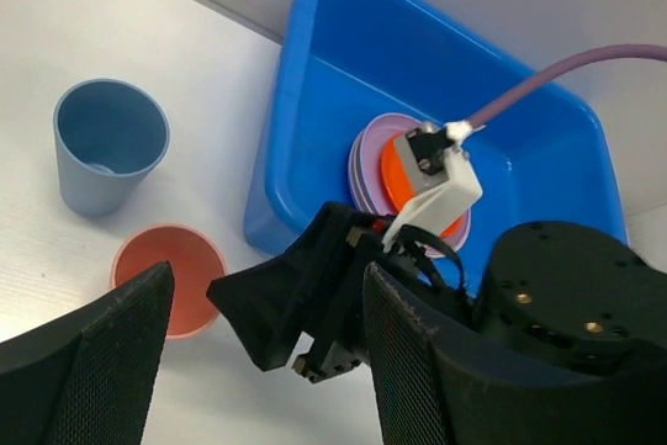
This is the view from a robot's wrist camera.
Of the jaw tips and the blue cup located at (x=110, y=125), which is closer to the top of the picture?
The blue cup located at (x=110, y=125) is closer to the top edge than the jaw tips.

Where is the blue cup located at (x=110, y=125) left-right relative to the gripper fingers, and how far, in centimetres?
15.2 cm to the left, more or less.

